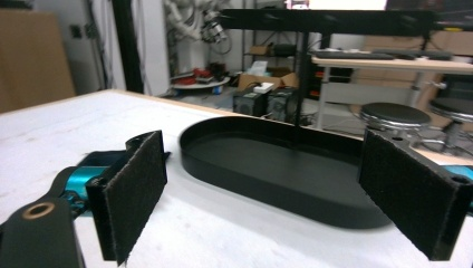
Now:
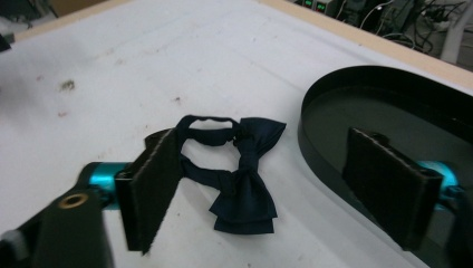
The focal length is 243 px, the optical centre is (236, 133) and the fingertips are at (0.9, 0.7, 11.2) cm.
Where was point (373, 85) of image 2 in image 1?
[231, 130]
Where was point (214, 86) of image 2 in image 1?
[118, 144]
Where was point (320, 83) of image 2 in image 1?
[193, 129]
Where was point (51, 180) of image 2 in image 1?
out of view
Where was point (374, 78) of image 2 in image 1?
[231, 126]
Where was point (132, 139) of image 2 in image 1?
[39, 180]
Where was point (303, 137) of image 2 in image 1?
[186, 157]
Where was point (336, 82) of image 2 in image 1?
[207, 130]
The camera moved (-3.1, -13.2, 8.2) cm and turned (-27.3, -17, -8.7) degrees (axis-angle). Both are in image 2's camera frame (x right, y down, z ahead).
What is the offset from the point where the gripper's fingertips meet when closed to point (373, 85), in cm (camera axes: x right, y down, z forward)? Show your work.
Same point in image 1: (231, 130)
Lens distortion: small
With the camera's turn undone = (231, 130) rotated by (27.3, 17, 8.7) degrees = (321, 6)
Shift in y = 6 − 85 = -79 px
Pixels from centre = 6 − 133 = -127 px
Depth = (focal length × move down − pixels from centre × move ahead) ÷ shift = (243 × (-13.2) − (-127) × 8.2) ÷ (-79) = (-3207.6 − (-1041.4)) ÷ (-79) = -2166.2 ÷ (-79) = 27.4 cm
Right of the camera = (x − centre x) × depth ÷ focal length = (373 − 236) × 27.4 ÷ 243 = 15.4 cm
Down from the camera = (y − centre y) × depth ÷ focal length = (85 − 133) × 27.4 ÷ 243 = -5.4 cm
Offset = (right, down, depth) − fingertips = (15.4, -5.4, 27.4) − (0.9, 0.7, 11.2) = (14.5, -6.1, 16.2) cm
Between the fingers? no
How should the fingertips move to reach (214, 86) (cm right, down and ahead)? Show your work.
Same point in image 1: (118, 144)
Lens distortion: small
With the camera's turn undone = (118, 144) rotated by (27.3, 17, 8.7) degrees = (200, 12)
Shift in y = 12 − 86 = -74 px
Pixels from centre = 12 − 133 = -121 px
Depth = (focal length × move down − pixels from centre × move ahead) ÷ shift = (243 × (-13.2) − (-121) × 8.2) ÷ (-74) = (-3207.6 − (-992.2)) ÷ (-74) = -2215.4 ÷ (-74) = 29.9 cm
Right of the camera = (x − centre x) × depth ÷ focal length = (214 − 236) × 29.9 ÷ 243 = -2.7 cm
Down from the camera = (y − centre y) × depth ÷ focal length = (86 − 133) × 29.9 ÷ 243 = -5.8 cm
Offset = (right, down, depth) − fingertips = (-2.7, -5.8, 29.9) − (0.9, 0.7, 11.2) = (-3.6, -6.5, 18.7) cm
Between the fingers? no
